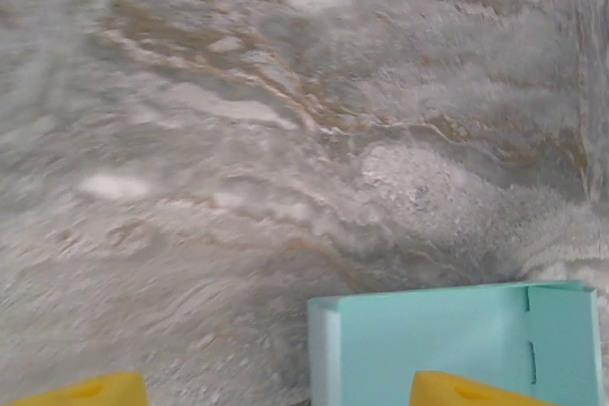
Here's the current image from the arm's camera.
For the box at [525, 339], what's the left/right correction for the gripper? Answer in centimetres. No need to be exact. Answer in JSON. Count right as positive.
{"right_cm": 15}
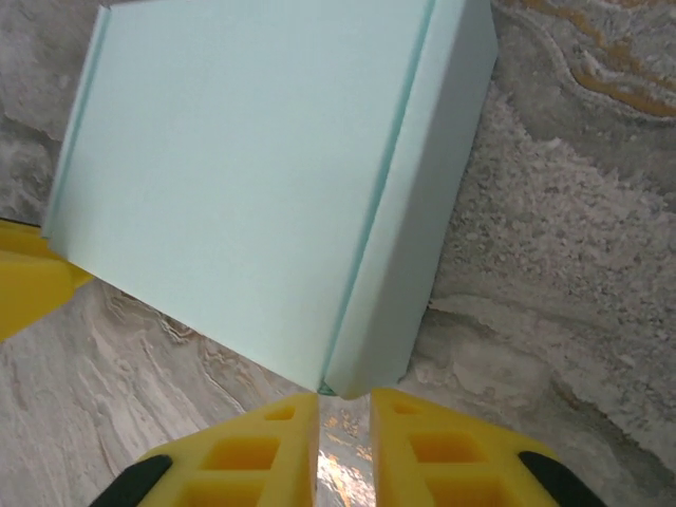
For the pale cyan thin-card paper box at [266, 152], what's the left/right correction for the gripper? Answer in centimetres. No need to be exact. Answer in JSON. Use signs: + is right.
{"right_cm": -2}
